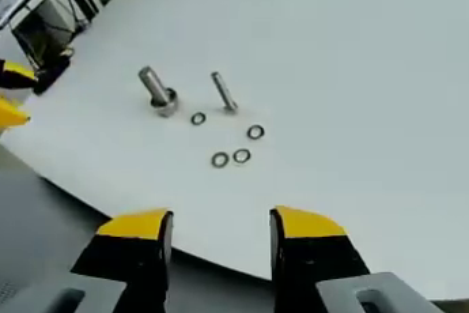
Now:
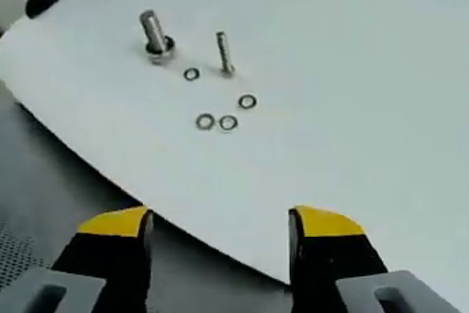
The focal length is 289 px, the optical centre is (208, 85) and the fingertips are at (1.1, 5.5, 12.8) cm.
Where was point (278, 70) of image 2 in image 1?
[277, 95]
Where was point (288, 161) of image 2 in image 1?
[306, 177]
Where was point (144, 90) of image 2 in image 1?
[156, 142]
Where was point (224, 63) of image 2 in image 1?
[226, 101]
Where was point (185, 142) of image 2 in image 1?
[204, 182]
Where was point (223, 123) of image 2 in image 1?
[237, 157]
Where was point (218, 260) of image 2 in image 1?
[258, 286]
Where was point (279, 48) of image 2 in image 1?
[275, 74]
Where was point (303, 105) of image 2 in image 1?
[309, 121]
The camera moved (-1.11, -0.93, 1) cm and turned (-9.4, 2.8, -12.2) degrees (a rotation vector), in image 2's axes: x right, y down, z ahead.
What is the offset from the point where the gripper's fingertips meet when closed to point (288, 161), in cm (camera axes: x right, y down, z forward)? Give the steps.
In image 1: (306, 177)
Lens distortion: too large to triangulate
Depth ≈ 24.8 cm
Right of the camera ≈ 7.2 cm
Down from the camera ≈ 6.9 cm
From the fingertips = (right, down, depth) - fingertips = (7.2, 6.9, 24.8) - (1.1, 5.5, 12.8) = (6.1, 1.4, 12.0) cm
If I closed now, would that point be between the fingertips? no
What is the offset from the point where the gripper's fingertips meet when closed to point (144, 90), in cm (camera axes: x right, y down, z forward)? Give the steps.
In image 1: (156, 142)
Lens distortion: small
With the camera's turn undone = (156, 142) rotated by (9.4, -2.8, 12.2) degrees = (136, 81)
Parallax in y = 81 - 90 = -9 px, too small to triangulate
Depth ≈ 32.9 cm
Right of the camera = (x - centre x) * depth / focal length = (144 - 208) * 32.9 / 289 = -7.3 cm
Down from the camera = (y - centre y) * depth / focal length = (90 - 85) * 32.9 / 289 = 0.6 cm
From the fingertips = (right, down, depth) - fingertips = (-7.3, 0.6, 32.9) - (1.1, 5.5, 12.8) = (-8.4, -4.9, 20.1) cm
If I closed now, would that point be between the fingertips? no
